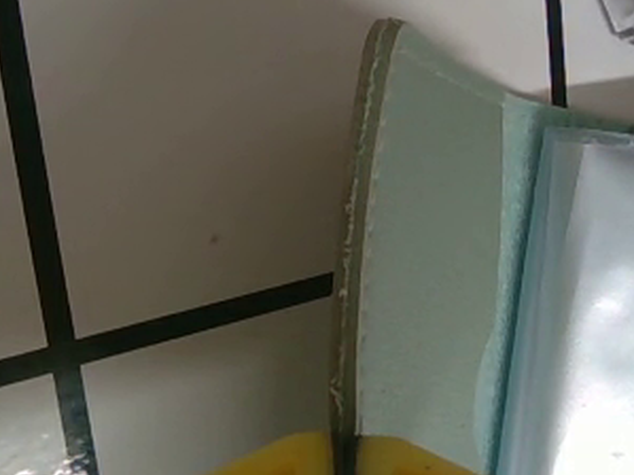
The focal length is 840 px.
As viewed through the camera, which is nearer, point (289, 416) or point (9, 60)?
point (9, 60)

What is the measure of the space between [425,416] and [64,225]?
64 mm

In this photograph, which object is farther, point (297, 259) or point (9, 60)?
point (297, 259)

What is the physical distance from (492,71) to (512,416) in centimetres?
6.4

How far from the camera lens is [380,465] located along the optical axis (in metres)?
0.08

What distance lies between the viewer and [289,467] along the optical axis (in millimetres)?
84

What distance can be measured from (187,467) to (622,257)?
0.279 feet

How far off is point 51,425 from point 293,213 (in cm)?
4.9

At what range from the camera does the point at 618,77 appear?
17.0cm

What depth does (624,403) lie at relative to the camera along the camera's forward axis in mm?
154

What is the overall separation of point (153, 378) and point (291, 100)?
1.94 inches

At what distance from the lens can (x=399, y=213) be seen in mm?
125

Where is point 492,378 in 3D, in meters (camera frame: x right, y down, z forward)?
(0.032, 0.026, 0.155)

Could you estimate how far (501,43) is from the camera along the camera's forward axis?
0.15 metres

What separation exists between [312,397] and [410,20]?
68 millimetres

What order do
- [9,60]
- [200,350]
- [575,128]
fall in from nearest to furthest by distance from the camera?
1. [9,60]
2. [200,350]
3. [575,128]

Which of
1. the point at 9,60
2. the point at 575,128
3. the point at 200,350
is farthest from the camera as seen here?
the point at 575,128

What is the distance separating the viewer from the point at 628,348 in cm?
15.4

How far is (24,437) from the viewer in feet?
0.41

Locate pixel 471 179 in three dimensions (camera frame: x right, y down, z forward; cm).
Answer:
(2.7, -1.0, 14.5)

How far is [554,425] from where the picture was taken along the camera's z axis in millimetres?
154

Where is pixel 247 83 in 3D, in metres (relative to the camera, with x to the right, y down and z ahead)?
(-0.011, -0.025, 0.133)
